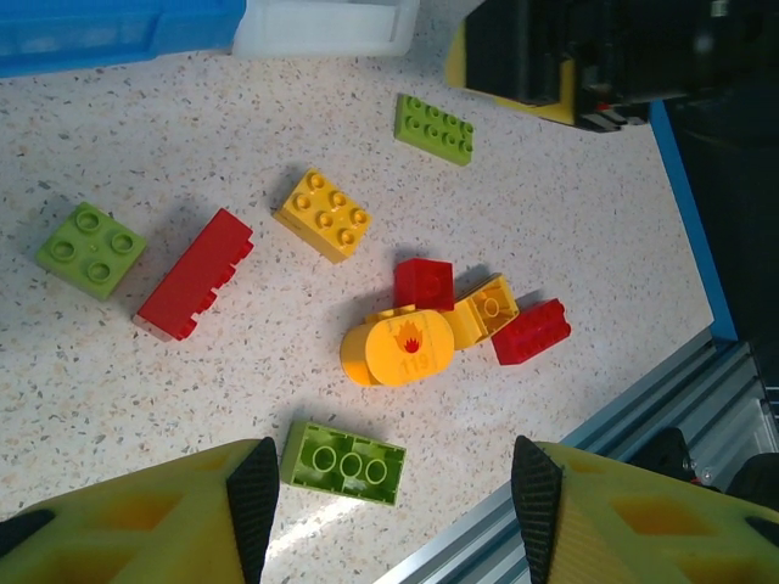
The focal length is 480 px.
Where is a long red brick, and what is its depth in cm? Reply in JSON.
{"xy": [195, 273], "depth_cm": 21.7}
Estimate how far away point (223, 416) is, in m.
0.242
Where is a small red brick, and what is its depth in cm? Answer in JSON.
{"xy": [422, 282], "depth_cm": 29.7}
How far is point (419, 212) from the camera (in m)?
0.334
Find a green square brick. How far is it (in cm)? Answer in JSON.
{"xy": [90, 248], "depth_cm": 20.6}
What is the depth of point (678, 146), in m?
0.583
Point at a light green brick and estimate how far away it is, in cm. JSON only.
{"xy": [345, 462], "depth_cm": 25.8}
